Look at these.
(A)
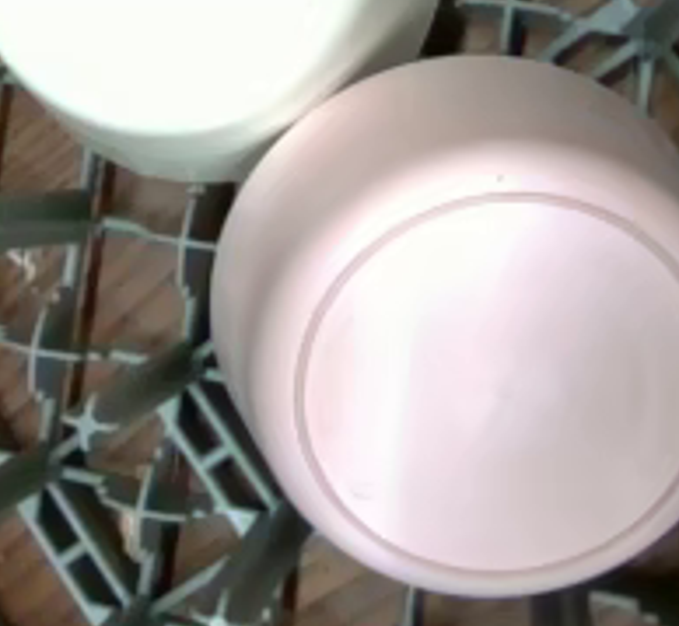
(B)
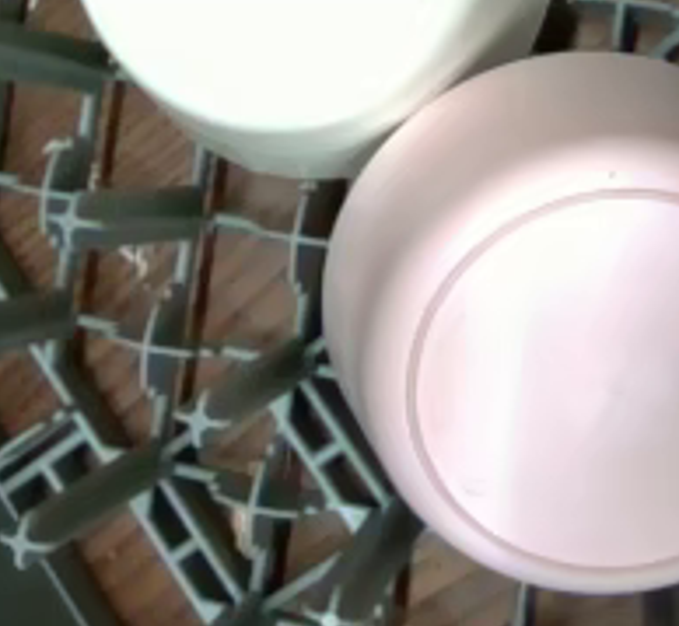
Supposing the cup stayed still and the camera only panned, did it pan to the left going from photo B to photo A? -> no
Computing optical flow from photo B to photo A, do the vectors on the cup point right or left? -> left
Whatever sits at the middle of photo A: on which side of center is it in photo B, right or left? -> right
